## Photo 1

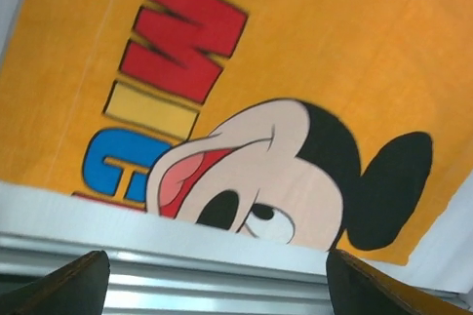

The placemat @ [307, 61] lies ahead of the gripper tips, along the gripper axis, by 0.22 m.
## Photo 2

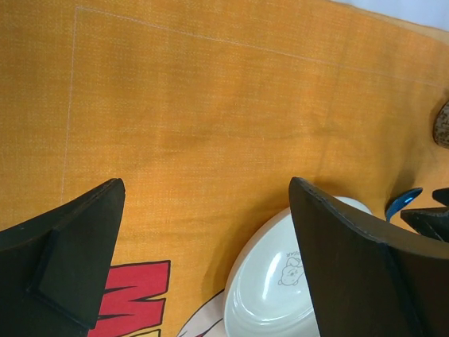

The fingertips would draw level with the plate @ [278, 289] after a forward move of 0.02 m.
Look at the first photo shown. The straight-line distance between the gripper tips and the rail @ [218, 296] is 0.30 m.
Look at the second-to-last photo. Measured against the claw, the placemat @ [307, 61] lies right.
